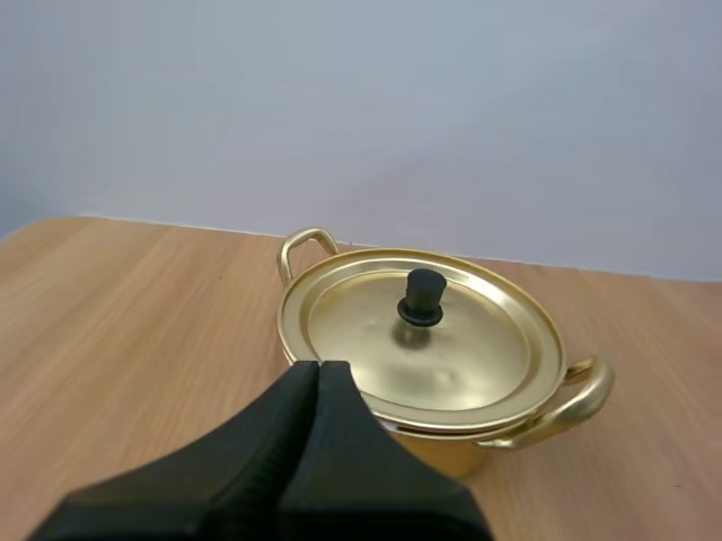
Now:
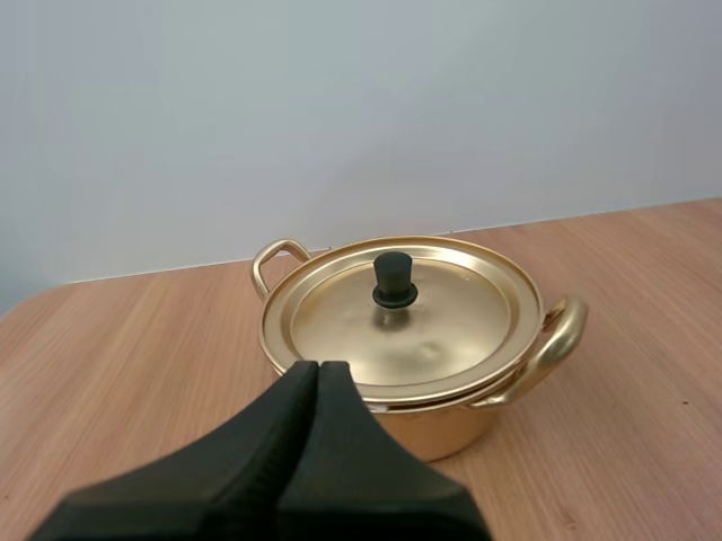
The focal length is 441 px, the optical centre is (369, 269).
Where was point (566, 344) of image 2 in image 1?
[589, 407]
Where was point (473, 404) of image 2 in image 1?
[479, 442]
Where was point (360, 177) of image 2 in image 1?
[398, 181]
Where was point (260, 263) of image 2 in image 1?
[289, 246]
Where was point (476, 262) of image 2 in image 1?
[505, 299]
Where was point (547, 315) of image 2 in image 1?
[568, 370]
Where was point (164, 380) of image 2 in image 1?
[162, 337]
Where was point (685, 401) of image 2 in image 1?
[677, 485]
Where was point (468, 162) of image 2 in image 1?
[508, 193]
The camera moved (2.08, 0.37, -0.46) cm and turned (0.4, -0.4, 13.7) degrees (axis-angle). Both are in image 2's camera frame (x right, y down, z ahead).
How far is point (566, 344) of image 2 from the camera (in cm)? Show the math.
In image 1: (589, 407)
Lens distortion: small
With the camera's turn undone = (589, 407) rotated by (-0.4, 0.4, -13.7) degrees = (620, 354)
Disparity in x = 620 - 566 = 54 px
Pixels from centre = 620 - 369 = 251 px
Depth = (focal length * move right - pixels from centre * move ahead) / disparity = (441 * 2.08 - 251 * (-0.46)) / 54 = (917.28 - (-115.46)) / 54 = 1032.74 / 54 = 19.1 cm
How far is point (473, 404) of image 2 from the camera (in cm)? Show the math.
In image 1: (479, 442)
Lens distortion: small
With the camera's turn undone = (479, 442) rotated by (-0.4, 0.4, -13.7) degrees = (521, 414)
Disparity in x = 521 - 473 = 48 px
Pixels from centre = 521 - 369 = 152 px
Depth = (focal length * move right - pixels from centre * move ahead) / disparity = (441 * 2.08 - 152 * (-0.46)) / 48 = (917.28 - (-69.92)) / 48 = 987.2 / 48 = 20.6 cm
